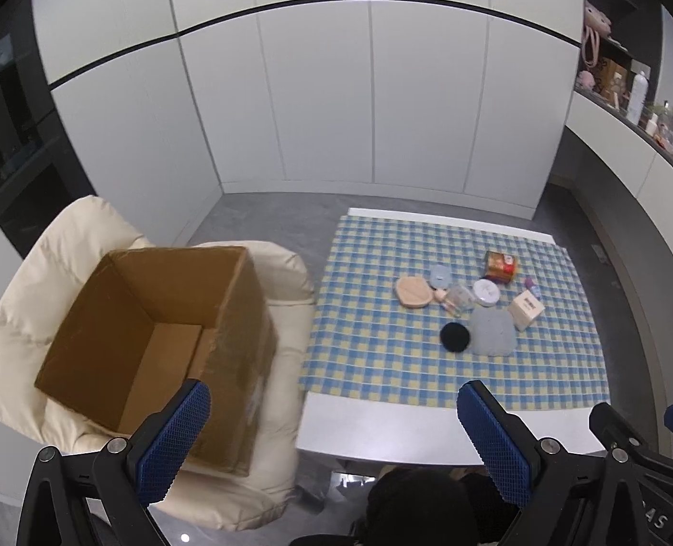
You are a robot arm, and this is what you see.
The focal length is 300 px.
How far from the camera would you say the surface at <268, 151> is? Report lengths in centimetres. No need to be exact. I'd estimate 143 cm.
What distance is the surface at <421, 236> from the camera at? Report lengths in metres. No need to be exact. The depth is 0.64 m.
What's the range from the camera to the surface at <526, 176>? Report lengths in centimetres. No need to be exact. The camera is 121 cm from the surface at <526, 176>.
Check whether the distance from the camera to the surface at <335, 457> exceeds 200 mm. yep
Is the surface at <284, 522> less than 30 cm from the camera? nope
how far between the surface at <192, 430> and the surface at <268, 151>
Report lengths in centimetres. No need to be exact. Around 154 cm.
